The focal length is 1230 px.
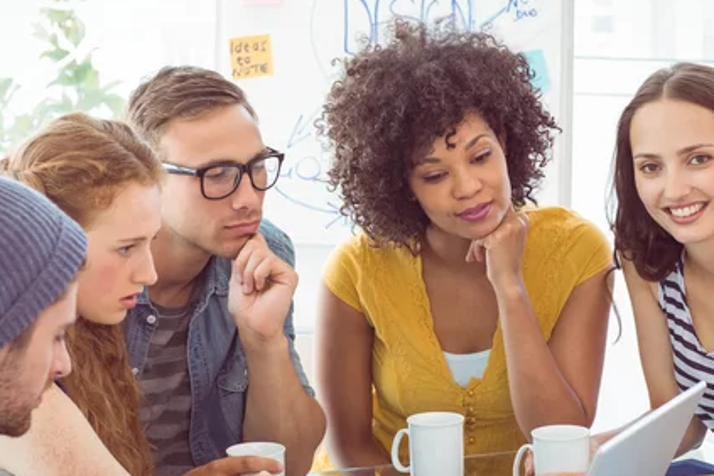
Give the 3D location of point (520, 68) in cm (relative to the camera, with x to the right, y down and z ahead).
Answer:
(31, -32, 231)

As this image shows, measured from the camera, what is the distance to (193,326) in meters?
1.98

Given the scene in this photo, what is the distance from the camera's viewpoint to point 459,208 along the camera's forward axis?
1985 mm

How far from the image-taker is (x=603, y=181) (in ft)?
12.6

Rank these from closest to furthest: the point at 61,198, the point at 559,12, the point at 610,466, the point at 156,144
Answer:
the point at 610,466
the point at 61,198
the point at 156,144
the point at 559,12

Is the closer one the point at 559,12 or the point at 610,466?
the point at 610,466

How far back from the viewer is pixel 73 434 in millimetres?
1370

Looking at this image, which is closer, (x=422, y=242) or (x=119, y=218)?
(x=119, y=218)

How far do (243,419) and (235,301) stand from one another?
21 centimetres

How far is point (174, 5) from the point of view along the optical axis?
12.0ft

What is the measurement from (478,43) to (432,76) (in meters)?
0.22

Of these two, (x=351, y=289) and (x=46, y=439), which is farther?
(x=351, y=289)

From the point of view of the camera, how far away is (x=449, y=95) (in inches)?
80.8

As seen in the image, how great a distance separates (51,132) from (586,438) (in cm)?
78

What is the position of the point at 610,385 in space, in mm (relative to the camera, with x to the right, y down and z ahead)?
(786, 458, 3821)

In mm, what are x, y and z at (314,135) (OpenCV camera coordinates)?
(-105, -255, 3085)

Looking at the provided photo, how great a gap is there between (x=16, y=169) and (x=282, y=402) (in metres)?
0.63

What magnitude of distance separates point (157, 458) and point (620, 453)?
3.11 ft

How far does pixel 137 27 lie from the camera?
3.67m

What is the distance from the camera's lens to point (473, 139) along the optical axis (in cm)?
201

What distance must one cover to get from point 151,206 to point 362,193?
25.2 inches

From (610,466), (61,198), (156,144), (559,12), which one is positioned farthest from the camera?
(559,12)

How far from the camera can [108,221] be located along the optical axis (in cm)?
152
